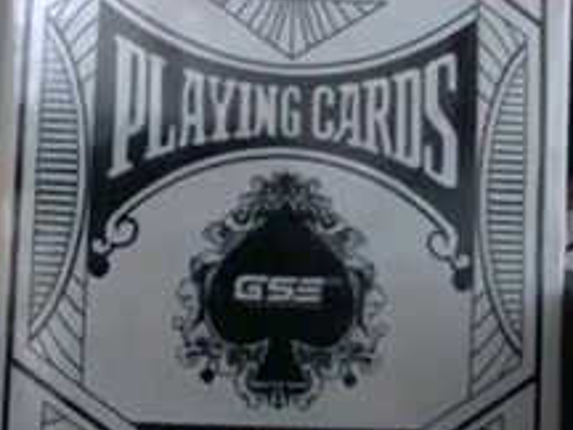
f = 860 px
Operator: What's the depth to pixel (x=502, y=418)? (in cm)
Robot: 10.0 cm.
Operator: please estimate depth for pixel (x=505, y=41)
(in cm)
Robot: Roughly 10.1 cm.
Operator: Determine whether pixel (x=317, y=256) is located at a distance greater than 20 cm from the camera.
Robot: Nope.
